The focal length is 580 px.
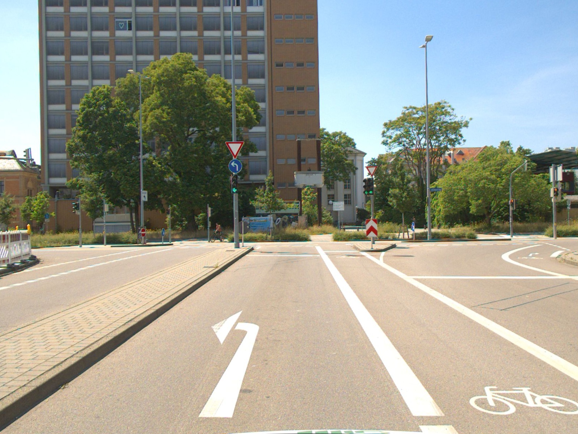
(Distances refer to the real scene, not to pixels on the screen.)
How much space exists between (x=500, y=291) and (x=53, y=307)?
8796 mm

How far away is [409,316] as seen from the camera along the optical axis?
9102 mm

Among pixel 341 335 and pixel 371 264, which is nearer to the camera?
pixel 341 335

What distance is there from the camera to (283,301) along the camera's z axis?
422 inches

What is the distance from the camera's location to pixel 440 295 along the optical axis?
11496 mm

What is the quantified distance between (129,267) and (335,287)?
348 inches

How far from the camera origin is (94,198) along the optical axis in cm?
5900

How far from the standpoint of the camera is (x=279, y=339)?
738 cm

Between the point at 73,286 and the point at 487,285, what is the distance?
9.54 m

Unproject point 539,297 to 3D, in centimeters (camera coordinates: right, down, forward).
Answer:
(494, 152, 1134)

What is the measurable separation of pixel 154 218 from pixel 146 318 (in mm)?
72550

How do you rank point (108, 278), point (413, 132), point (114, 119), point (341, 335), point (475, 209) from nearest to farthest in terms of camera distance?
point (341, 335), point (108, 278), point (475, 209), point (114, 119), point (413, 132)

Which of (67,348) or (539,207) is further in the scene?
(539,207)

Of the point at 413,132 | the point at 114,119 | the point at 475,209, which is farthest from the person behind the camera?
the point at 413,132

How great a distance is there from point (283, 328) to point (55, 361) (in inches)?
128

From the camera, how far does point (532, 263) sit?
63.2ft

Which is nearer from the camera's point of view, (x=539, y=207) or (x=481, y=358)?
(x=481, y=358)

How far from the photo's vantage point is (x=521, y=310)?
961 cm

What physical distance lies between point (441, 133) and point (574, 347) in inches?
2833

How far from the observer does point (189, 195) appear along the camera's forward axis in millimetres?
63330

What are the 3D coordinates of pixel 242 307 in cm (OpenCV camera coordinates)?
(-77, 145, 981)

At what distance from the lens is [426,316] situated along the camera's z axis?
9.11 m

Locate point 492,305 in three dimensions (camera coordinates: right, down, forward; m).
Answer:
(3.60, 1.49, 10.18)
